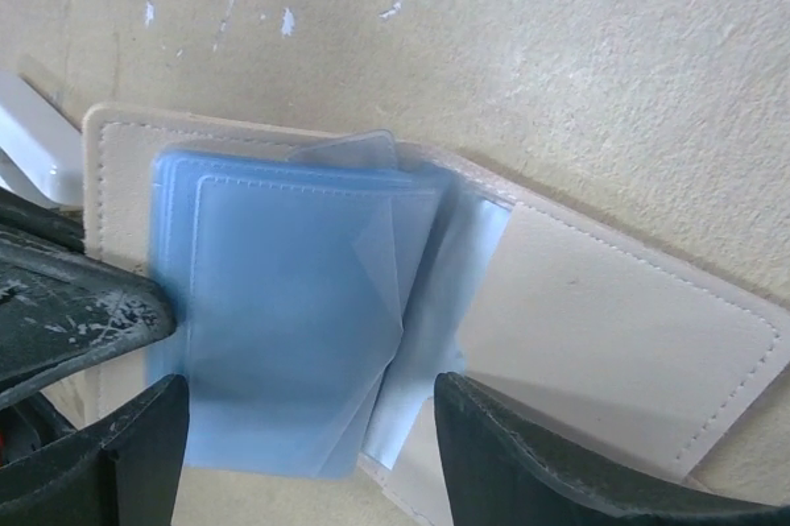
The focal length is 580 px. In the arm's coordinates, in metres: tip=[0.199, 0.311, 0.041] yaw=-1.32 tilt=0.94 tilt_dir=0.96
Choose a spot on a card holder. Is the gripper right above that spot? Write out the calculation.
Card holder: at (607, 332)
Spot straight below the gripper: (310, 384)
Offset right in the picture ≈ 0.061 m
Offset up in the picture ≈ 0.018 m
Picture right, in the arm's axes = (cos(yaw), sin(yaw)) = (cos(-1.32), sin(-1.32)) = (0.248, -0.969)
Picture up, in the arm's axes = (-sin(yaw), cos(yaw)) = (0.969, 0.248)
Move = offset right × picture right + offset up × picture up = 0.061 × (0.248, -0.969) + 0.018 × (0.969, 0.248) = (0.033, -0.055) m
New position = tip + move = (0.199, 0.311) + (0.033, -0.055) = (0.232, 0.256) m
Length of the move = √(0.033² + (-0.055)²) = 0.064 m
Lined up (within 0.02 m)? 0.064 ≥ 0.02, so no
